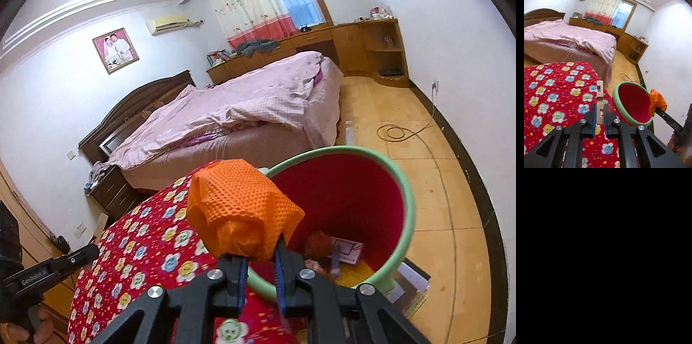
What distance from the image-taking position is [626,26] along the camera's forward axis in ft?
8.578

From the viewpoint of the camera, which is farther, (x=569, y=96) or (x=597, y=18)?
(x=597, y=18)

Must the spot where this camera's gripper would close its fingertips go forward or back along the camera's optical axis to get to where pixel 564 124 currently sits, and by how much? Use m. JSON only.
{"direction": "forward", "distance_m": 0.047}

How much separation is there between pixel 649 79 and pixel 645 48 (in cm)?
119.3

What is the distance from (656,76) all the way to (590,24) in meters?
2.871

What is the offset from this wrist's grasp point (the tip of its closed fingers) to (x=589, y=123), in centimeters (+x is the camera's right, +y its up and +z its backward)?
(-0.7, -0.2, 5.8)

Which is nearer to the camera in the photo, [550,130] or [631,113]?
[550,130]

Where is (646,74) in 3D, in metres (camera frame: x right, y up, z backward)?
(0.877, 0.219, -1.670)

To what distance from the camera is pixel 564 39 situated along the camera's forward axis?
726 mm

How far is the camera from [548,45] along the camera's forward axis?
69.4 centimetres

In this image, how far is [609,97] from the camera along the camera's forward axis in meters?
0.314

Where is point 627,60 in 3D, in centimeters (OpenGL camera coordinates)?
(66.9, 79.9, -251.0)

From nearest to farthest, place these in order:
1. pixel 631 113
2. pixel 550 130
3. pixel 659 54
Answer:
pixel 550 130, pixel 631 113, pixel 659 54

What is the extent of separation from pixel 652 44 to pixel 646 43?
1.117 feet

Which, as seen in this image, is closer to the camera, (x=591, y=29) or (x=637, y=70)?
(x=637, y=70)

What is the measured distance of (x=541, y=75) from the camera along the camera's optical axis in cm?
25.0

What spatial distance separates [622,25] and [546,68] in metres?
3.570

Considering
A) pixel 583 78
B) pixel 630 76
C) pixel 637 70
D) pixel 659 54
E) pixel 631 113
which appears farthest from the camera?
pixel 637 70

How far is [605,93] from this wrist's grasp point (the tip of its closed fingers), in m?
0.192

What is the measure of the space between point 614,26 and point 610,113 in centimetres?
342.3

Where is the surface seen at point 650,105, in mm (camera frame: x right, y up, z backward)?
(127, -63, -204)

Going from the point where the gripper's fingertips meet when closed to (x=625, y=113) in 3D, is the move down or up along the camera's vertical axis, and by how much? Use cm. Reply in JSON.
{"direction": "down", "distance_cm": 6.5}

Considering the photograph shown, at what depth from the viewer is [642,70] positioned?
188.6 cm

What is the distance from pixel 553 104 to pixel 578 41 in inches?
31.15

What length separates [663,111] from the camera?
0.183m

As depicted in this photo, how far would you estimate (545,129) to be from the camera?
13.7cm

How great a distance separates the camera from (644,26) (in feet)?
7.610
